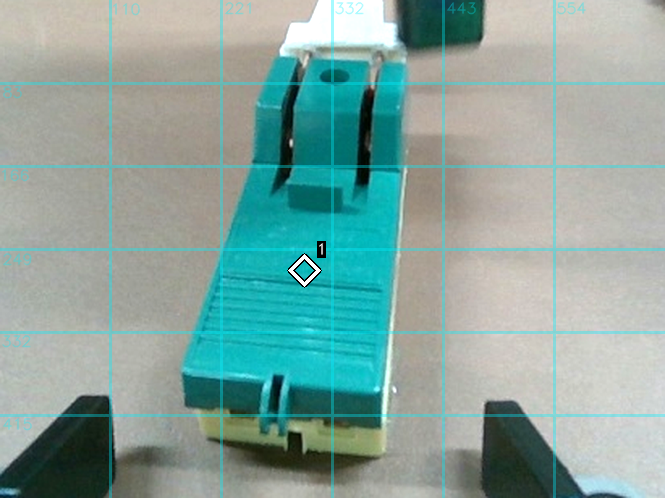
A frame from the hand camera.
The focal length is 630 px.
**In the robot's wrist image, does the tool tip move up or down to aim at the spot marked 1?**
up

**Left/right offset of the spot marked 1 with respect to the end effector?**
right by 0.2 cm

